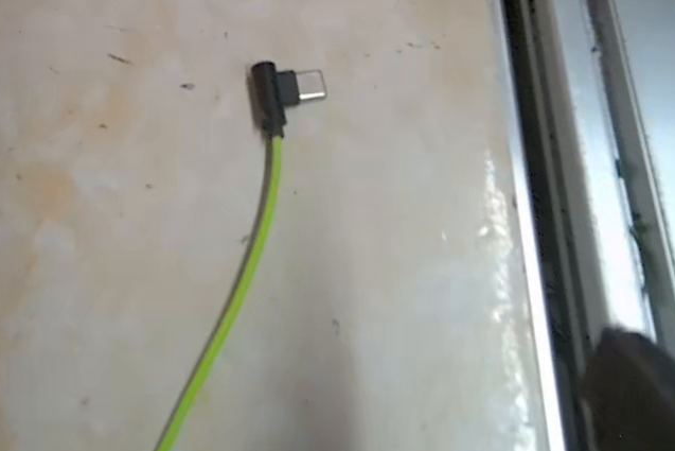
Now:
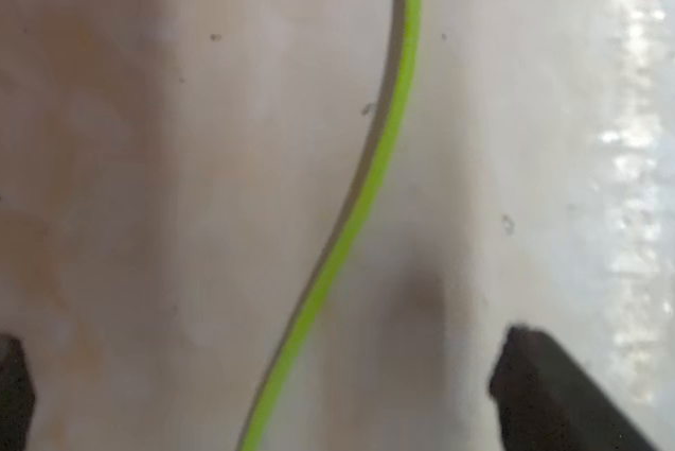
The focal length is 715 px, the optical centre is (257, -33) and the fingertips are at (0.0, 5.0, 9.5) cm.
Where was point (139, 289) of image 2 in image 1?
[58, 382]
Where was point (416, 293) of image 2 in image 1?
[273, 381]
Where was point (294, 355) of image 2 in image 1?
[173, 442]
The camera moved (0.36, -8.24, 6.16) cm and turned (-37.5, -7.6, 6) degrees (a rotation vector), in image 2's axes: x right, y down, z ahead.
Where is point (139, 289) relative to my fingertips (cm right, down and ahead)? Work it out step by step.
Match in image 1: (58, 382)
Lens distortion: small
Without the rotation = (58, 382) rotated by (37.5, 7.6, -6) degrees = (194, -118)
Parallax in y = -118 - 289 = -407 px
Pixels from centre = -118 - (-33) = -85 px
Depth = (focal length · move down - pixels from centre · move ahead) / parallax = (715 · (-8.24) - (-85) · 6.16) / (-407) = (-5891.6 - (-523.6)) / (-407) = -5368 / (-407) = 13.2 cm
Right of the camera ≈ -2.2 cm
Down from the camera ≈ 5.6 cm
Offset = (right, down, depth) - fingertips = (-2.2, 5.6, 13.2) - (0.0, 5.0, 9.5) = (-2.2, 0.6, 3.7) cm
Between the fingers? no
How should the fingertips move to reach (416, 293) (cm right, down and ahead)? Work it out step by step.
Match in image 1: (273, 381)
Lens distortion: small
Without the rotation = (273, 381) rotated by (37.5, 7.6, -6) degrees = (379, -133)
Parallax in y = -133 - 293 = -426 px
Pixels from centre = -133 - (-33) = -100 px
Depth = (focal length · move down - pixels from centre · move ahead) / parallax = (715 · (-8.24) - (-100) · 6.16) / (-426) = (-5891.6 - (-616)) / (-426) = -5275.6 / (-426) = 12.4 cm
Right of the camera ≈ 2.8 cm
Down from the camera ≈ 5.3 cm
Offset = (right, down, depth) - fingertips = (2.8, 5.3, 12.4) - (0.0, 5.0, 9.5) = (2.8, 0.3, 2.9) cm
Between the fingers? no
